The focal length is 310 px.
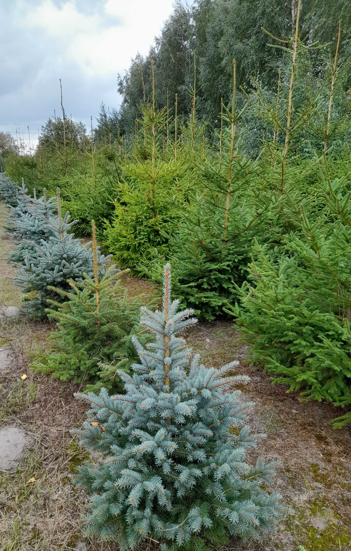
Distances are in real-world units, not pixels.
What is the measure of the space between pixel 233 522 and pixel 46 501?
1151 millimetres

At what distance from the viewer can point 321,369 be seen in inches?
88.6

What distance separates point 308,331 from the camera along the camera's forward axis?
221cm

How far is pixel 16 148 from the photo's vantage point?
69.3 ft

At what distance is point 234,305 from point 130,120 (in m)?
25.9

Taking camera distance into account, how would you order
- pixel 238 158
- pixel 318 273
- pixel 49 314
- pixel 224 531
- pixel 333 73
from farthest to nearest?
1. pixel 333 73
2. pixel 238 158
3. pixel 49 314
4. pixel 318 273
5. pixel 224 531

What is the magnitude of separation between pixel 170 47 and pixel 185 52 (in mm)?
1178

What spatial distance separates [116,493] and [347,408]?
189 centimetres

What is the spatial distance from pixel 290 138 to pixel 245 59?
49.4ft

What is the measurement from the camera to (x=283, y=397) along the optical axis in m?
2.63

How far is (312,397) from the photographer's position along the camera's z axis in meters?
2.21

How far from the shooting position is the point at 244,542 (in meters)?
1.53

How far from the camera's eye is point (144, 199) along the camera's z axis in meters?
5.46

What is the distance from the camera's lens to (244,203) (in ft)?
13.3

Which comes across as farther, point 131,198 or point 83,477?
point 131,198

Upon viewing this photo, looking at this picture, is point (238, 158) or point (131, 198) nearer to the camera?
point (238, 158)

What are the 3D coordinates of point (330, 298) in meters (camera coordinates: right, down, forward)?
(1.12, 0.17, 2.23)

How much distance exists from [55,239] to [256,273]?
7.47 ft

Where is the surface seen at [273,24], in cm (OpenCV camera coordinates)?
(467, -1188, 1470)

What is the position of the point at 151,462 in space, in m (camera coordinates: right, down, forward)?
(-0.12, 0.88, 1.46)

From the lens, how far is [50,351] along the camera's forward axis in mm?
2902

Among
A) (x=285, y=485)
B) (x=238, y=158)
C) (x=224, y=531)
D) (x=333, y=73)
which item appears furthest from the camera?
(x=333, y=73)

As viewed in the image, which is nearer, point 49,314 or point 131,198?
point 49,314
